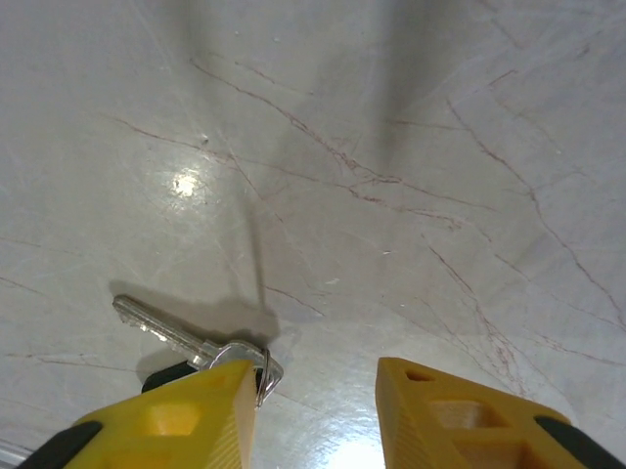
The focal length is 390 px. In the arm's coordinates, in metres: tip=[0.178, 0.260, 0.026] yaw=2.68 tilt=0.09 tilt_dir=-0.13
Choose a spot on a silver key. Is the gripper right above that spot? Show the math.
Silver key: at (202, 354)
Spot straight below the gripper: (319, 332)
Gap right in the image: about -0.035 m
Gap up in the image: about -0.010 m
Image right, in the arm's axes = (cos(yaw), sin(yaw)) = (cos(2.68), sin(2.68)) = (-0.895, 0.445)
Image up, in the arm's axes = (-sin(yaw), cos(yaw)) = (-0.445, -0.895)
Move = gap right * image right + gap up * image up = -0.035 * (-0.895, 0.445) + (-0.010) * (-0.445, -0.895) = (0.036, -0.007) m
New position = tip + move = (0.178, 0.260) + (0.036, -0.007) = (0.214, 0.253) m
Length of the move = sqrt(0.036^2 + (-0.007)^2) = 0.037 m
Lined up (within 0.02 m)? 0.037 >= 0.02, so no
